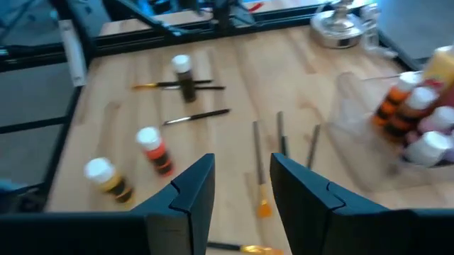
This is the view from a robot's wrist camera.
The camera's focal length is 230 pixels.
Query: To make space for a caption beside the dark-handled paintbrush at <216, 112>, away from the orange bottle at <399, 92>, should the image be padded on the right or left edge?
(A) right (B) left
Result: B
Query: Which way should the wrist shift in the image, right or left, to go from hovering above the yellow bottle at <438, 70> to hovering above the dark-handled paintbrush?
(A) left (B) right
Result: A
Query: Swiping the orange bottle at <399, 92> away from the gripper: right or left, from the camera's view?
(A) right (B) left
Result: A
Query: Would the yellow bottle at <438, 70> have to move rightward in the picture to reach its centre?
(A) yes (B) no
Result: B
